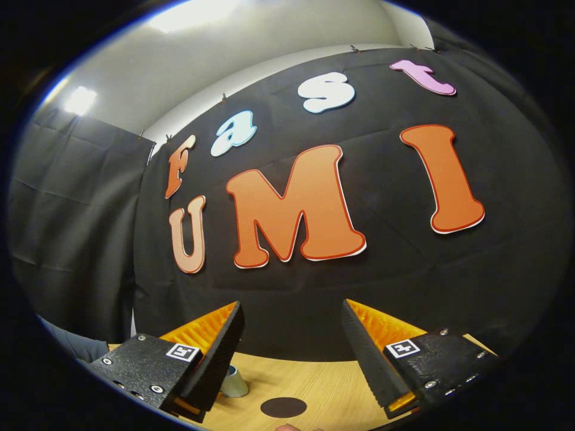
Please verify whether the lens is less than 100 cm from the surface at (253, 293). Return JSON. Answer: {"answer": true}
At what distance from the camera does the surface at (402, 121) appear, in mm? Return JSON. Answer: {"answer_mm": 357}
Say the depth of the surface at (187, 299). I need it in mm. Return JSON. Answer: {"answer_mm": 616}
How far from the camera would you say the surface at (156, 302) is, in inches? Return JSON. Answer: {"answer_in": 25.4}
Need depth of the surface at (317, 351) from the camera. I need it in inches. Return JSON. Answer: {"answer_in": 14.3}
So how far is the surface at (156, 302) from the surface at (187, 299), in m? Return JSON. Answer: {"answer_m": 0.235}
